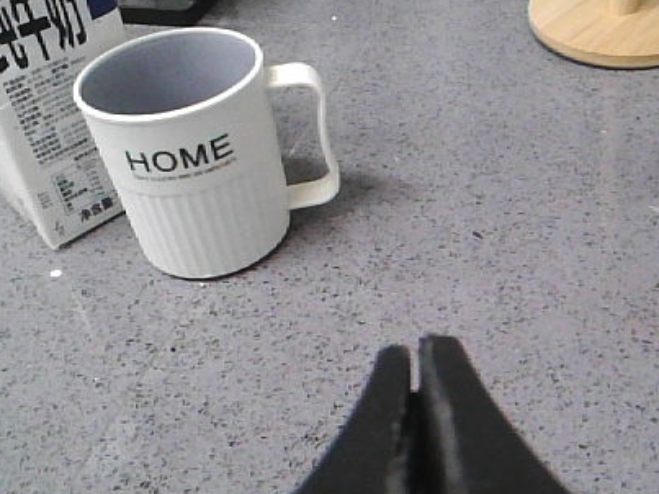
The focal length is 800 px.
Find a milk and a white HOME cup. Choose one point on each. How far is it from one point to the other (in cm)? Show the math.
Milk: at (5, 20), depth: about 34.4 cm
White HOME cup: at (200, 157), depth: about 34.1 cm
Difference in the image plane: about 10.1 cm
Depth difference = 34.4 - 34.1 = 0.3 cm
Distance = sqrt(difference in the image plane^2 + depth difference^2) = sqrt(10.1^2 + 0.3^2) = 10.1 cm
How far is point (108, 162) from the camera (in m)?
0.352
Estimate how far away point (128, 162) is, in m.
0.341
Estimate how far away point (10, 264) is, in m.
0.411
